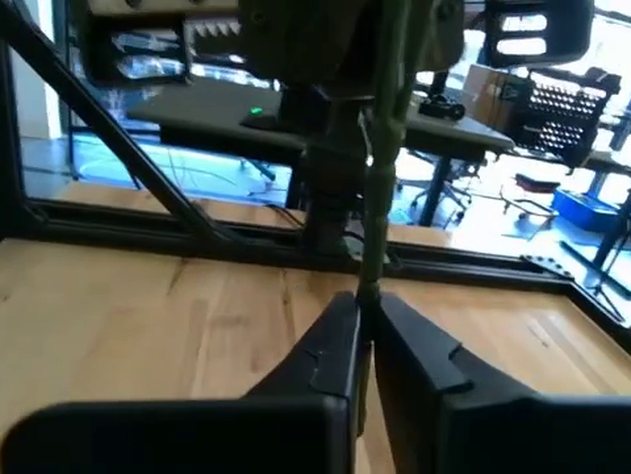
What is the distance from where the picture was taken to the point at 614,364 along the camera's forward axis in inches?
18.64

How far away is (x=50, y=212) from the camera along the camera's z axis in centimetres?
51.9

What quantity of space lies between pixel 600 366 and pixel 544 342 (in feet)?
0.197

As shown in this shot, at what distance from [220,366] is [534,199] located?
13.232ft

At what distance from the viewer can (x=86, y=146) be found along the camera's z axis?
3.043m

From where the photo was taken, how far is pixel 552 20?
15.7 centimetres

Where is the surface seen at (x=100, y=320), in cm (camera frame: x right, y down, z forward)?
(-19.3, 7.5, 38.9)

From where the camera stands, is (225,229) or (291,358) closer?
(291,358)

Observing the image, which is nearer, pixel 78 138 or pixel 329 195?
pixel 329 195

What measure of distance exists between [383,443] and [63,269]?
0.359m

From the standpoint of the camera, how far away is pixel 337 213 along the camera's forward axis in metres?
0.513

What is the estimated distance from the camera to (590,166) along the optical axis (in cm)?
230.6

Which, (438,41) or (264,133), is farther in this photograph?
(264,133)

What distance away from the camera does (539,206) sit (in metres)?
3.708

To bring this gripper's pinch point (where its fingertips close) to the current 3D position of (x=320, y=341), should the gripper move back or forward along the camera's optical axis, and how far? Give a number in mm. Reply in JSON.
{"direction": "back", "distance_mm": 32}

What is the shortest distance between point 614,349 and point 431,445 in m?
0.567

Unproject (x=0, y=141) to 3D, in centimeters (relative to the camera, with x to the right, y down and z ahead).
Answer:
(-31.5, -9.5, 43.6)

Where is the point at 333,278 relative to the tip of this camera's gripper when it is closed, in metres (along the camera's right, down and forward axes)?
(0.008, 0.033, 0.425)

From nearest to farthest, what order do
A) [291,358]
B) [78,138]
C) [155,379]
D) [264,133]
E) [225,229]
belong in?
1. [291,358]
2. [155,379]
3. [225,229]
4. [264,133]
5. [78,138]

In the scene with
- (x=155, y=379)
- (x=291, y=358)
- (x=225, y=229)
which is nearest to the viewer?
(x=291, y=358)

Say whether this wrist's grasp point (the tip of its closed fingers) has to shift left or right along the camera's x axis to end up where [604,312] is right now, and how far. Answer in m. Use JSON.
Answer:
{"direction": "right", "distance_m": 0.365}

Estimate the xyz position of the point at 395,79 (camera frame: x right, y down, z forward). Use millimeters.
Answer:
(18, -35, 95)

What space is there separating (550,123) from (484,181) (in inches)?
67.50

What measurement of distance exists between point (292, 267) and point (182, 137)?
0.458 m

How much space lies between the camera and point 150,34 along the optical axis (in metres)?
0.149

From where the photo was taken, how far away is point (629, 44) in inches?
131.92

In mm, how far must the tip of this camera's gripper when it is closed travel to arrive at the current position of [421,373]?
43
